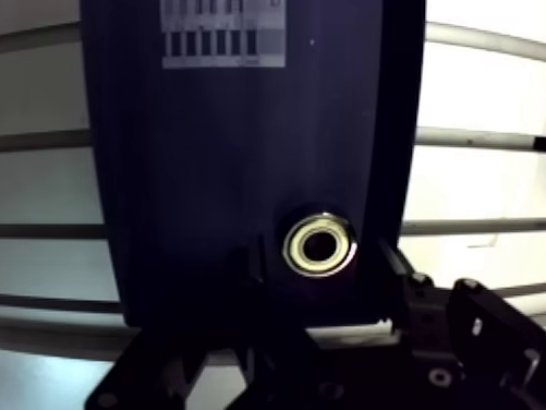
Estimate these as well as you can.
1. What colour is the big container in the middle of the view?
Dark blue
2. How much farther than point (540, 354) is point (450, 80) from the camera (inches)?
3.2 inches
3. What is the depth value of point (288, 132) (inches)?
7.0 inches
4. Estimate the camera's range to the spot at (217, 164). [inches]
7.2 inches
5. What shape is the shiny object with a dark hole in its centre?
A round ring
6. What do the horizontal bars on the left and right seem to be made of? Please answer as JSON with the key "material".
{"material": "metal"}
